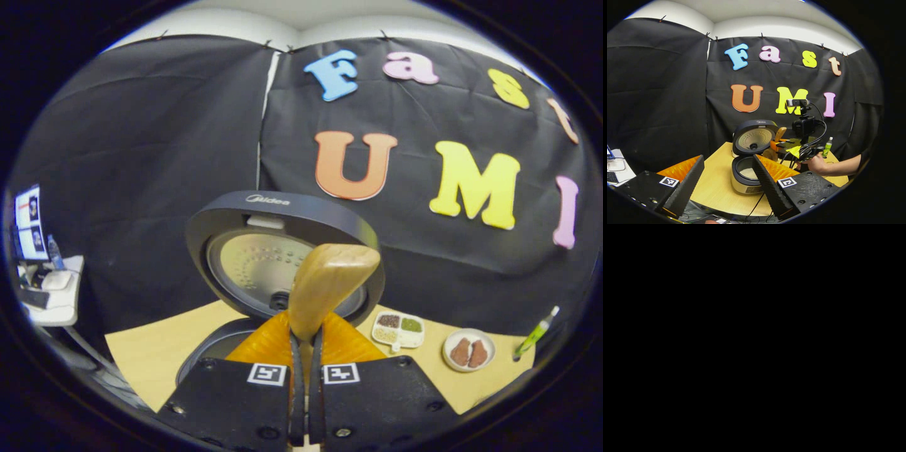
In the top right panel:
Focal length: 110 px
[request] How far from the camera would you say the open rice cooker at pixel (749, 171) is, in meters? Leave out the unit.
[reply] 0.486
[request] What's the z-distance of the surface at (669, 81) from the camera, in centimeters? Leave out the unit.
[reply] 56.3
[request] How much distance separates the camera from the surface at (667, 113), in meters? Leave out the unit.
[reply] 0.585
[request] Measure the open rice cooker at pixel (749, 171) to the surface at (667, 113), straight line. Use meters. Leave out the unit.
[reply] 0.755
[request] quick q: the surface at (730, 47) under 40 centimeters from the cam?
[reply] no
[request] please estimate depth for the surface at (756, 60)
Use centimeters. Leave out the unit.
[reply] 93.3
